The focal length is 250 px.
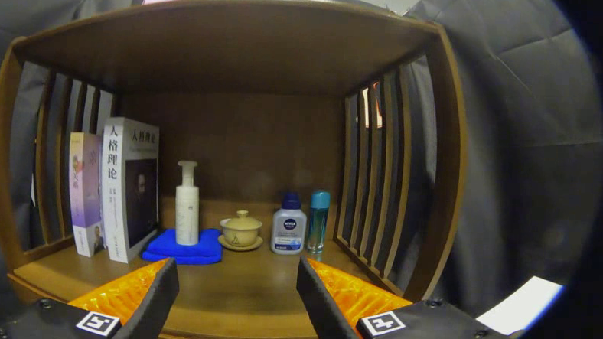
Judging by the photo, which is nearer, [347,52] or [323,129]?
[347,52]

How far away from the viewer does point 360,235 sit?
17.00 inches

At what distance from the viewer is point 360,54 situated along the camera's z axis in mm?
312

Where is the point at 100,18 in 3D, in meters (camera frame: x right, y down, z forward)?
(-0.205, -0.194, 0.156)

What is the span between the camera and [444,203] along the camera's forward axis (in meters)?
0.225

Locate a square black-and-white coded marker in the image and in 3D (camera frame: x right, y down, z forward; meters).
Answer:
(98, 323), at (-0.065, 0.065, 0.049)

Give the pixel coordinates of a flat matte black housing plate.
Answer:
[436, 337]

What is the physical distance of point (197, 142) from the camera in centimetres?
50.1

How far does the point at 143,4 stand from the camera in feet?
0.544

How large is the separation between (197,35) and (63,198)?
375mm

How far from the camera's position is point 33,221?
1.445 ft

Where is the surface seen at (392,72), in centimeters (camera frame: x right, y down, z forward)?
(14.7, -16.3, 33.8)

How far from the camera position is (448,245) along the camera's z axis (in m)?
0.213

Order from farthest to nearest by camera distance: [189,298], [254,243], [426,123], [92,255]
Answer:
1. [426,123]
2. [254,243]
3. [92,255]
4. [189,298]

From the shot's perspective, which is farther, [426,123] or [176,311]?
[426,123]

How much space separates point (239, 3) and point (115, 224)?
38.2cm

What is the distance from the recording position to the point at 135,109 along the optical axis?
1.541 ft

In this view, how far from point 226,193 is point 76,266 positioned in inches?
13.62

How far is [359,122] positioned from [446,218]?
0.940 feet
